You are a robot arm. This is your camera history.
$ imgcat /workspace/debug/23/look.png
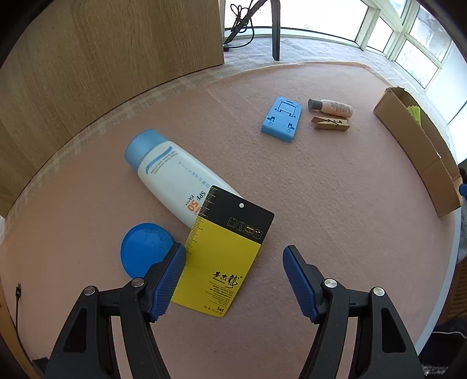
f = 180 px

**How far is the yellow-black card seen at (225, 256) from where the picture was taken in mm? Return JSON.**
{"value_mm": 124}

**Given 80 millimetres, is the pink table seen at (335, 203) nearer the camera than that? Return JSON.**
{"value": false}

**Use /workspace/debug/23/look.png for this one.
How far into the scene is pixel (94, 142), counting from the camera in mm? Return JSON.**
{"value_mm": 181}

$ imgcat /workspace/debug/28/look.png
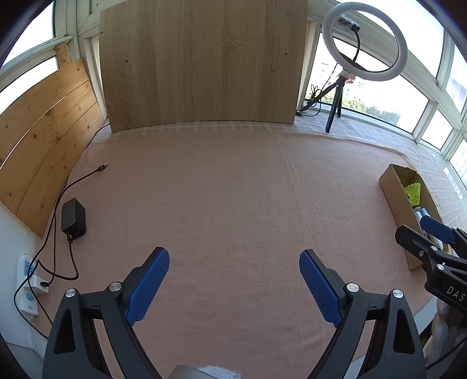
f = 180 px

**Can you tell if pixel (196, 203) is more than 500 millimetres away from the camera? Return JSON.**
{"value": false}

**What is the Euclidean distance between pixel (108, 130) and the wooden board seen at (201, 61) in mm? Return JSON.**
{"value_mm": 363}

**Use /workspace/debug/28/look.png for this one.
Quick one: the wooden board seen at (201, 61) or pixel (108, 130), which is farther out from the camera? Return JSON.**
{"value": "pixel (108, 130)"}

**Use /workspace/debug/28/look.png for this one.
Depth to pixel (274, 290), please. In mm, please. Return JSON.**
{"value_mm": 223}

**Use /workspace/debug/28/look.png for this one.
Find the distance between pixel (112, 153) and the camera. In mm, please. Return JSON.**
{"value_mm": 377}

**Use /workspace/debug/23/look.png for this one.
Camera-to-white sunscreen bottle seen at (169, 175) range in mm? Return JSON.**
{"value_mm": 134}

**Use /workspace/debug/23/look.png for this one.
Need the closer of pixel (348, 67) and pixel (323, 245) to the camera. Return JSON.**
{"value": "pixel (323, 245)"}

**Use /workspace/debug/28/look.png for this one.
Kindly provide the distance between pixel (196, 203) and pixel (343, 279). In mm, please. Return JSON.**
{"value_mm": 278}

